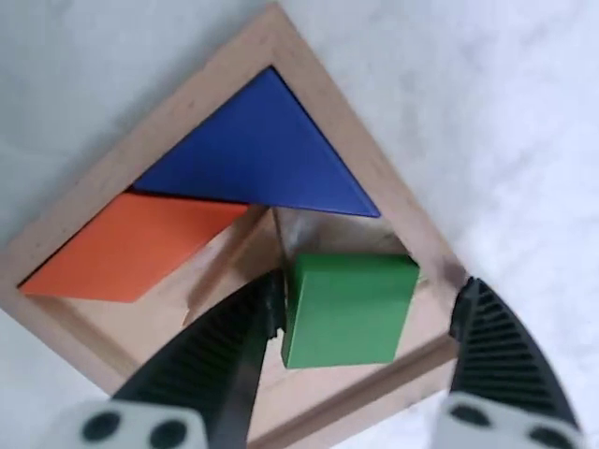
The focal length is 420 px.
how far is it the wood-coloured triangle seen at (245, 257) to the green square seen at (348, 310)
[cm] 3.5 cm
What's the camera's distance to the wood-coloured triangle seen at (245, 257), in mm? 128 mm
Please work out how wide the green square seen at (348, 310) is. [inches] 1.4 in
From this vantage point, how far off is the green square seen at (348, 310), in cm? 12.4 cm
